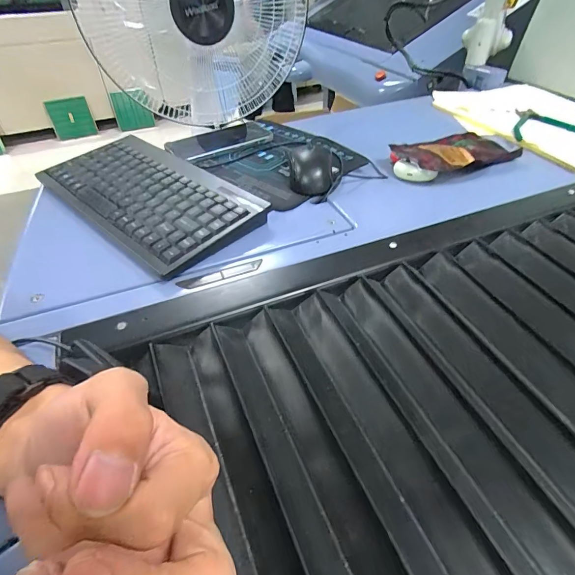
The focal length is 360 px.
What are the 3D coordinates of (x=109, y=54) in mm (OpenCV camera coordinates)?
(-771, -1010, 1556)

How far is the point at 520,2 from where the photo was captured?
51.51 inches

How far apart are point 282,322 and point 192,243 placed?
0.404 feet

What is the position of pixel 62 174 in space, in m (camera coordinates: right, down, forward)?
(-0.287, -0.144, 0.458)

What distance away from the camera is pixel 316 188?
1.507 ft

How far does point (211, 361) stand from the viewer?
0.291 m

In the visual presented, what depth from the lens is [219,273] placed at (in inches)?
14.02

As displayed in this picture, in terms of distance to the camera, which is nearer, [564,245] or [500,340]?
[500,340]

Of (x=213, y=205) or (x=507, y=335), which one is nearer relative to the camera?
(x=507, y=335)

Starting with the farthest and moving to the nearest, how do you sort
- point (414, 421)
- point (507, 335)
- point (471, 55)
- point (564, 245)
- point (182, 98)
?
point (182, 98) → point (471, 55) → point (564, 245) → point (507, 335) → point (414, 421)

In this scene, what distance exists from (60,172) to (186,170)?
162 millimetres

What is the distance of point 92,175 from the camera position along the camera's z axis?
1.497 ft

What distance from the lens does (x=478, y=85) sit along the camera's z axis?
764 millimetres

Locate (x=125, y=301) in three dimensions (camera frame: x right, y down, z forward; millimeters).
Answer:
(-149, 13, 330)

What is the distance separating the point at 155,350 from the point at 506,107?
0.720 metres

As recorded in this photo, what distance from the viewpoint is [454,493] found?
0.227 m

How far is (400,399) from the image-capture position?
0.270m

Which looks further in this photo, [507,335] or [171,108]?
[171,108]

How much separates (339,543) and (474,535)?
80 mm

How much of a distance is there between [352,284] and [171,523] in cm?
26.8

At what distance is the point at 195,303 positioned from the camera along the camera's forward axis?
330mm

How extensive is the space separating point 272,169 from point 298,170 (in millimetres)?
58

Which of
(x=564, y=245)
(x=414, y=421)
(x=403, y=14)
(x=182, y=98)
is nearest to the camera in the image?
(x=414, y=421)
